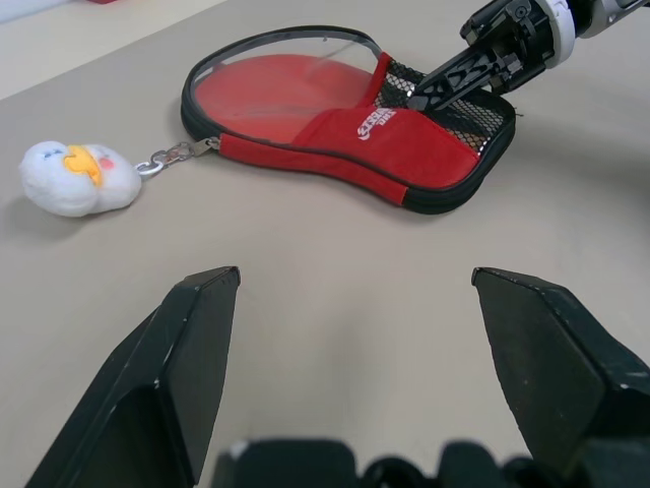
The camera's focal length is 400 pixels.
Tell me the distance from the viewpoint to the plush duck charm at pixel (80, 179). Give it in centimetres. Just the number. 23.3
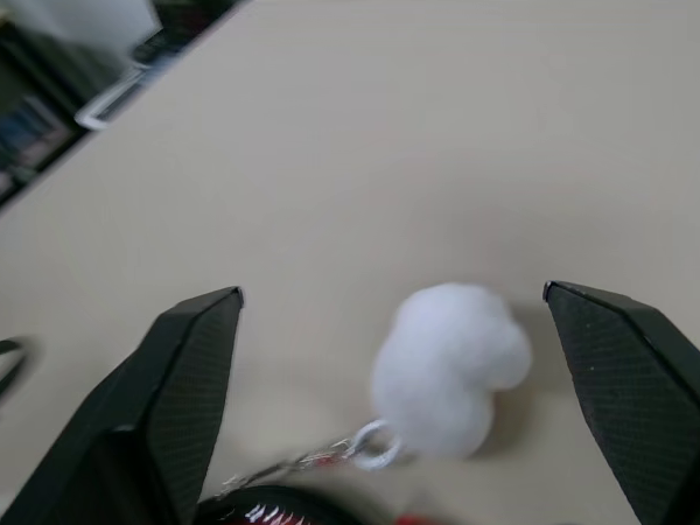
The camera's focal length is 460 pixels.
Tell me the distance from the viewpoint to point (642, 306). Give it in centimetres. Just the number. 8.1
